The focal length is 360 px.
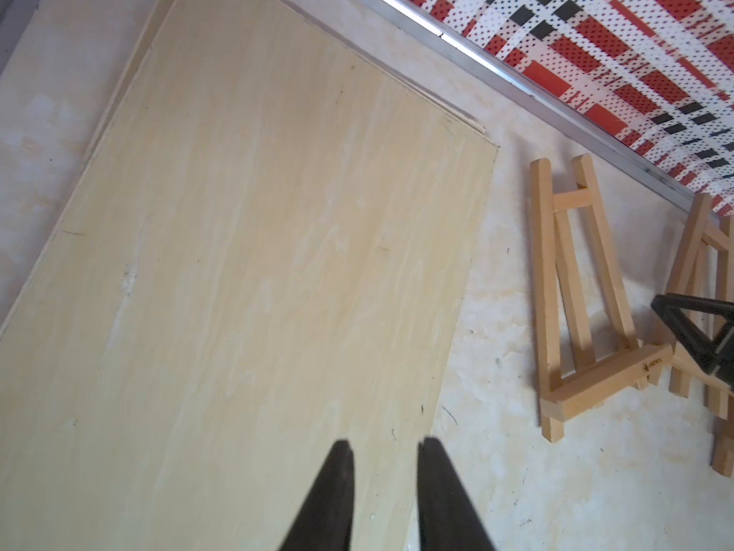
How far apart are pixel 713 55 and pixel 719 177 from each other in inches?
10.53

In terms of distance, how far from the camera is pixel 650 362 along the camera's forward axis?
40.0cm

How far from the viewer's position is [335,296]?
30.2cm

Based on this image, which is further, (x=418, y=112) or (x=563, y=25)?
(x=563, y=25)

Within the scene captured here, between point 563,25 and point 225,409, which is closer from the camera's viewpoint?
point 225,409

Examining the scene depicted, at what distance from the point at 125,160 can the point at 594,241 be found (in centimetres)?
46.1

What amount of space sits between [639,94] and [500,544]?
517 millimetres

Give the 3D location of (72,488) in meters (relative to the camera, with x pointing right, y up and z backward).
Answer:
(-0.183, -0.123, -0.242)

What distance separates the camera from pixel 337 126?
0.31 metres

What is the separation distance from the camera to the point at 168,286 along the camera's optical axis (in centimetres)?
26.2

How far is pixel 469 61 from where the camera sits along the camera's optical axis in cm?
40.5

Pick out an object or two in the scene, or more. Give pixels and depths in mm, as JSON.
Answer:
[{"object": "easel", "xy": [583, 299], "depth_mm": 415}]

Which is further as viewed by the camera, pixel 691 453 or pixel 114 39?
pixel 691 453

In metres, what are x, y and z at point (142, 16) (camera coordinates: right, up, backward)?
(-0.171, 0.185, -0.275)

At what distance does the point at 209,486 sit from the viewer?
0.27 m

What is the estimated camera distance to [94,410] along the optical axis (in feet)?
0.81

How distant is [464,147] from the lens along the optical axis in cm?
35.1

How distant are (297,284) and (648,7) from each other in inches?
16.48
